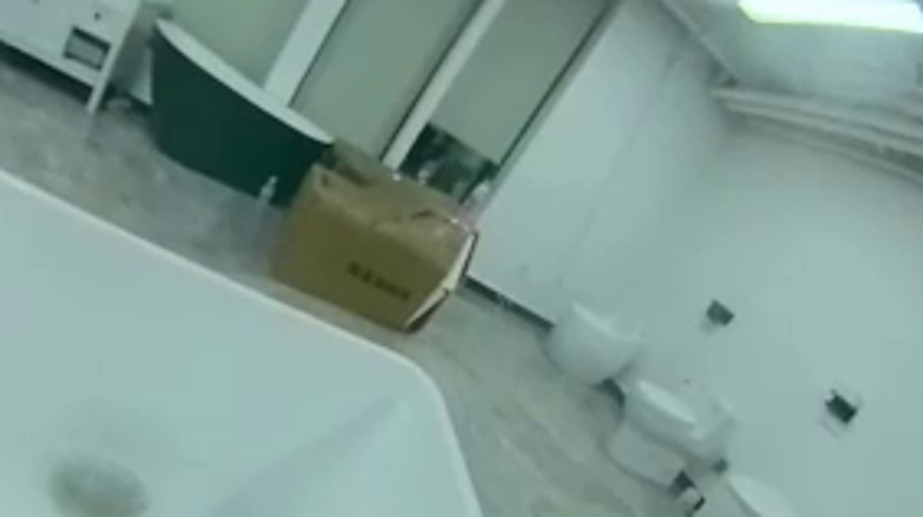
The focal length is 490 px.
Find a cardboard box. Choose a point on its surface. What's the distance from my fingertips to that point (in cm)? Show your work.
Where the fingertips would meet: at (446, 514), depth ~ 11.0 cm
Cardboard box: at (378, 243), depth ~ 222.5 cm
Forward = object depth - fingertip depth = 222.5 - 11.0 = 211.5 cm
Right of the fingertips ~ -16.3 cm
Down from the fingertips ~ -25.2 cm
Straight-line distance = sqrt(forward**2 + right**2 + down**2) = sqrt(211.5**2 + (-16.3)**2 + (-25.2)**2) = 213.6 cm
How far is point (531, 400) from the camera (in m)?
2.77
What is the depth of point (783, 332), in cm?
274.9
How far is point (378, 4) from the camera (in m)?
3.19
